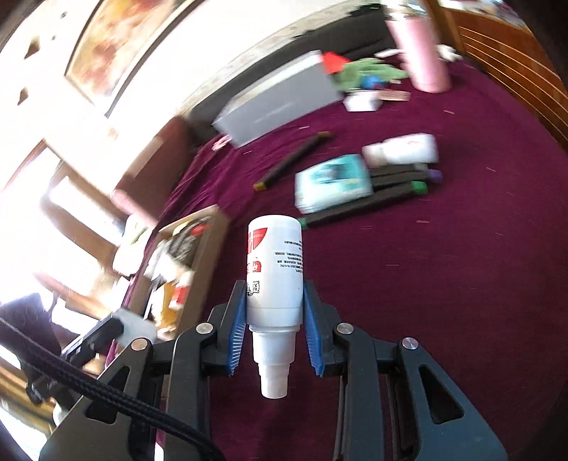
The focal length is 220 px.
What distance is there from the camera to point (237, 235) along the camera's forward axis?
0.323 meters

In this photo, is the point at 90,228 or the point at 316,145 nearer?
the point at 316,145

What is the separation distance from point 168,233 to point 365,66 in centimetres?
58.8

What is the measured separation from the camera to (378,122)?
277 mm

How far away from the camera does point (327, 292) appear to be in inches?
7.60

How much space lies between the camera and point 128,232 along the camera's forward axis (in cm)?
217.9

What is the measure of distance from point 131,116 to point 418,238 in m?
2.444

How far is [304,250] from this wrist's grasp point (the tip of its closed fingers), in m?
0.113

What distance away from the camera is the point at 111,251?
8.176 feet

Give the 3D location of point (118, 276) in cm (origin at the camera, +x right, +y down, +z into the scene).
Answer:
(-220.1, 61.6, 249.4)

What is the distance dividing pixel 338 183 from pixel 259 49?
1.589m

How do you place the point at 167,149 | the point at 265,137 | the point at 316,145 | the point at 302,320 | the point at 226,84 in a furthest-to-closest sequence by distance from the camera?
the point at 167,149, the point at 226,84, the point at 265,137, the point at 316,145, the point at 302,320

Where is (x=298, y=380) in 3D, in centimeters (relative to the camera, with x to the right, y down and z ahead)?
(2.1, 12.9, 15.8)

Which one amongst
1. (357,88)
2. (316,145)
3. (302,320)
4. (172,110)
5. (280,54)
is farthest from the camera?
(172,110)

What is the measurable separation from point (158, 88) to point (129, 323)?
2036 mm

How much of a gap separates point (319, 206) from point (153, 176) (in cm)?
148.6

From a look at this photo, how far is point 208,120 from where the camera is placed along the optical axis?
1463mm

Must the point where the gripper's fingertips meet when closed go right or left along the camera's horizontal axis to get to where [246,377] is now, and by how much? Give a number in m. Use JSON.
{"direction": "left", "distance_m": 0.028}

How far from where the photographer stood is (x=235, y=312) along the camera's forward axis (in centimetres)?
8.8

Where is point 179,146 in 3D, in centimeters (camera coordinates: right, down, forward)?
(-76.1, -69.5, 156.0)

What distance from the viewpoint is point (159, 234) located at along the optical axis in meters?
0.433

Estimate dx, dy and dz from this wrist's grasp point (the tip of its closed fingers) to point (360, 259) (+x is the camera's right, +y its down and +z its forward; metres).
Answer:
(0.080, -0.011, 0.062)

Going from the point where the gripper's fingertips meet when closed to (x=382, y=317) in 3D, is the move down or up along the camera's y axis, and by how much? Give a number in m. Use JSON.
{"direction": "down", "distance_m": 0.031}

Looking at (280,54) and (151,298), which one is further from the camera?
(280,54)

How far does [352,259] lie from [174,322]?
0.246 metres

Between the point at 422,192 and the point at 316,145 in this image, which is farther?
the point at 316,145

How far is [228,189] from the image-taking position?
42.6 cm
